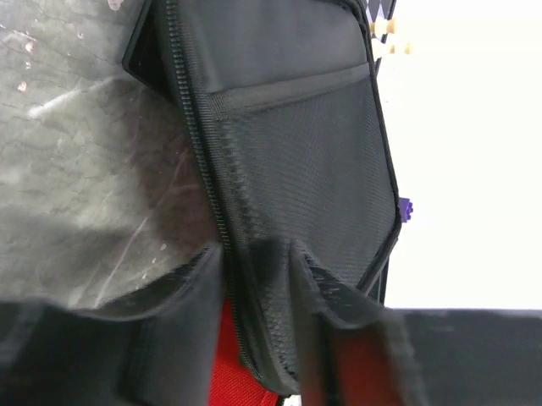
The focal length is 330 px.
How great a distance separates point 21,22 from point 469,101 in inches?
27.39

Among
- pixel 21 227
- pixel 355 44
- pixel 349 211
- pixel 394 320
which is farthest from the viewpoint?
pixel 355 44

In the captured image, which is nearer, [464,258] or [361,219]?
[361,219]

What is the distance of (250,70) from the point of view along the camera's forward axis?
6.29 inches

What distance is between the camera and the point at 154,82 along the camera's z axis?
17.3cm

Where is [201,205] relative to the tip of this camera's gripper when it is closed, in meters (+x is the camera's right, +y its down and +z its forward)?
(-0.041, -0.018, 0.081)

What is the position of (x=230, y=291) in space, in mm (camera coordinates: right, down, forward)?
(-17, 38, 145)

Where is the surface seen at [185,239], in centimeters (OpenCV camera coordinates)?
(-5.7, 2.3, 22.2)

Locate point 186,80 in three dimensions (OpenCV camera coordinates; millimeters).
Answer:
(-33, -50, 133)

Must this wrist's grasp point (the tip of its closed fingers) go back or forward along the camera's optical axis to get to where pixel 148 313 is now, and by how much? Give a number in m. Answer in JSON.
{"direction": "back", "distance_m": 0.082}

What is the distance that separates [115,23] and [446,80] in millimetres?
592

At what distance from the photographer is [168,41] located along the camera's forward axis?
132 mm

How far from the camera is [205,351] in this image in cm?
10.6

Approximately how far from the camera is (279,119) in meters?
0.176

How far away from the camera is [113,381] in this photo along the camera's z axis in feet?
0.169

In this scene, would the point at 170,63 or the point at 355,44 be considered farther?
the point at 355,44

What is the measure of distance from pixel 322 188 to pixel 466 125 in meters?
0.655

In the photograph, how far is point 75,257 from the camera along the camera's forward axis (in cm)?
16.0

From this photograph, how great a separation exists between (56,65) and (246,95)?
0.081 meters

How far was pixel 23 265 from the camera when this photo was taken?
142mm

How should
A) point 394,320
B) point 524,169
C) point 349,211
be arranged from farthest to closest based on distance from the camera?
point 524,169
point 349,211
point 394,320

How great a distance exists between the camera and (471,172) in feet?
2.610

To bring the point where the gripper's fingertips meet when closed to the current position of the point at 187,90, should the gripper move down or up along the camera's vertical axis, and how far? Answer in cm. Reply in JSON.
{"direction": "up", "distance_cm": 6.4}

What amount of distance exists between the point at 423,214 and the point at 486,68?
384 mm

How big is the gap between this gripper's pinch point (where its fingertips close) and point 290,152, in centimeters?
6.0

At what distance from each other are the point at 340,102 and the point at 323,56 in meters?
0.037

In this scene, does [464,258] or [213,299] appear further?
[464,258]
